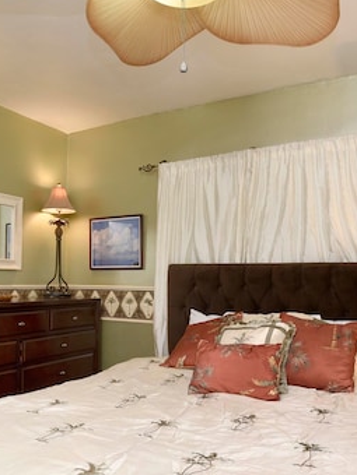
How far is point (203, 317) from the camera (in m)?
2.914
